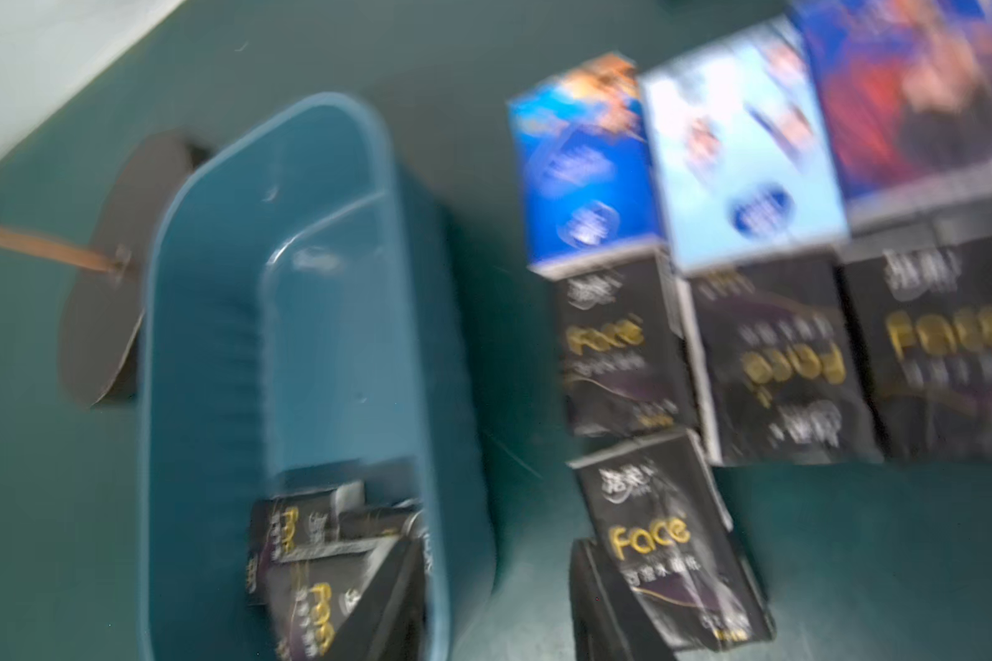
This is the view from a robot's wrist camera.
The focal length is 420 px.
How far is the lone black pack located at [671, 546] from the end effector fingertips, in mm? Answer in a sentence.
From the fingertips, the distance to the lone black pack located at [671, 546] comes to 87mm.

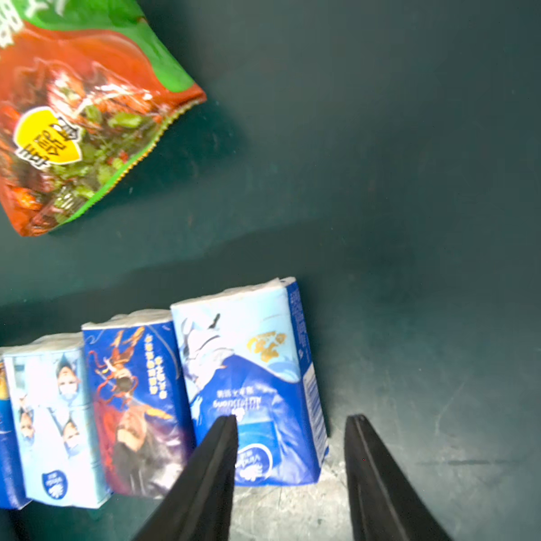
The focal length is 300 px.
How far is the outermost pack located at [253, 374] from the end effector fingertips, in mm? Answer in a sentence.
From the fingertips, the distance to the outermost pack located at [253, 374] comes to 29mm.

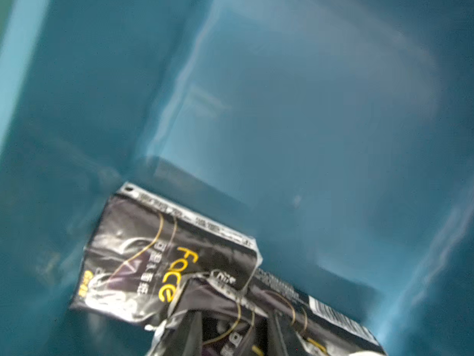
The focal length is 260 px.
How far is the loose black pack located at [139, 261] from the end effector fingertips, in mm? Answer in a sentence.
From the fingertips, the distance to the loose black pack located at [139, 261] comes to 40mm.

